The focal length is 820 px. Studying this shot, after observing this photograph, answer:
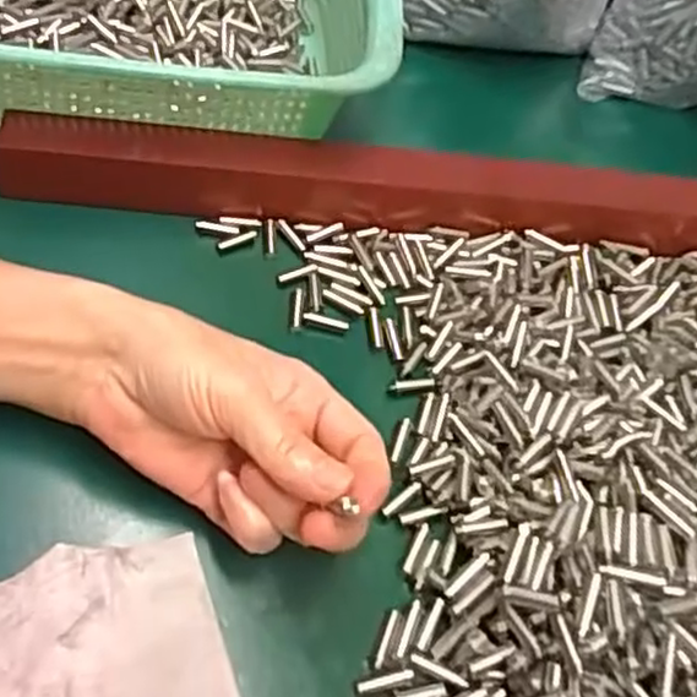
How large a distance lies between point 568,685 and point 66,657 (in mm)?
166

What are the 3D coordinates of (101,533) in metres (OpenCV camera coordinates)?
(-0.094, 0.068, 0.319)

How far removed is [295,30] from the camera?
0.482 m

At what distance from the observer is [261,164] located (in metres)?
0.385

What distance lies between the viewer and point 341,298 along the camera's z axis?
0.400m

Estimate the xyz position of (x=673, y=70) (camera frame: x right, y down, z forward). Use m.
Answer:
(0.195, -0.170, 0.507)

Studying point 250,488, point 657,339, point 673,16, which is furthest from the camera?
point 673,16

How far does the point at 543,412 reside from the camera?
373mm

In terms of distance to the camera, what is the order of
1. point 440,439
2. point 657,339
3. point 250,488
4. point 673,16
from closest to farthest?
point 250,488
point 440,439
point 657,339
point 673,16

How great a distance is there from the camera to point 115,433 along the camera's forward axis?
30.6 centimetres

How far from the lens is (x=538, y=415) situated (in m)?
0.372

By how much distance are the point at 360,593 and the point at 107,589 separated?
9.6 centimetres

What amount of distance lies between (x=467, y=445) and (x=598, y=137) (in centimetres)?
26.2

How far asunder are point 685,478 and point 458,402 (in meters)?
0.089

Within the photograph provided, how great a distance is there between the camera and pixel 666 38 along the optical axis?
1.624 feet

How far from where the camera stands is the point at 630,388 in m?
0.397

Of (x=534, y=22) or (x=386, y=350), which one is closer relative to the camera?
(x=386, y=350)

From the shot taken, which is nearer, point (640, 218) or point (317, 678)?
point (317, 678)

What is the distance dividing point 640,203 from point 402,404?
166 mm

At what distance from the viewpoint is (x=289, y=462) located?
0.943 feet

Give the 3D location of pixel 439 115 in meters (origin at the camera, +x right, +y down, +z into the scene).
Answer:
(0.058, -0.150, 0.525)

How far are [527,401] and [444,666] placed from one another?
0.111 meters

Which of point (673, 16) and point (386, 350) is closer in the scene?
point (386, 350)
